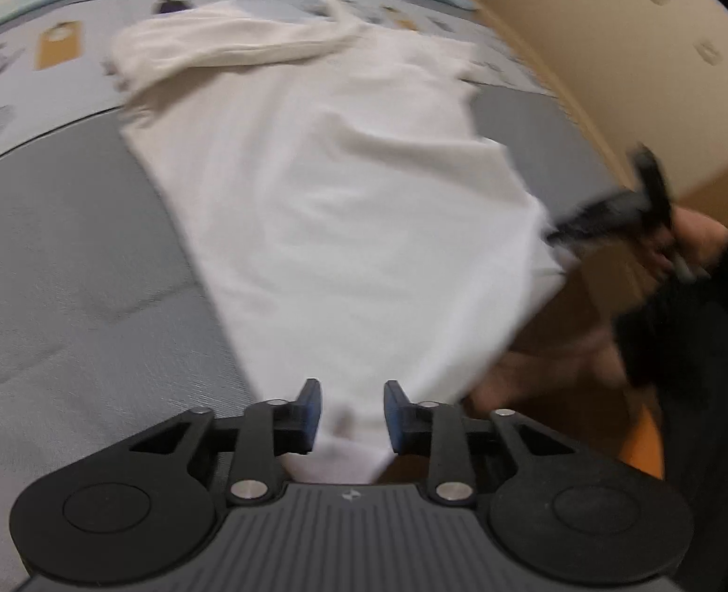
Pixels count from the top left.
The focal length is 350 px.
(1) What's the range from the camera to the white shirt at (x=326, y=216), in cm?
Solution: The camera is 31.5 centimetres from the white shirt at (x=326, y=216).
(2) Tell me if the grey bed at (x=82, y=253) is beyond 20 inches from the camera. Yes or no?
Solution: No
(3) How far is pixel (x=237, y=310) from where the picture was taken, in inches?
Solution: It's about 9.7 inches away.
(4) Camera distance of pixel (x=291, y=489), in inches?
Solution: 2.3 inches, roughly.
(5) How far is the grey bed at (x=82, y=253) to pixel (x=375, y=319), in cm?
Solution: It's about 25.3 centimetres.
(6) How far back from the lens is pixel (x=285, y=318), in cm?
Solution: Around 26.3 centimetres.
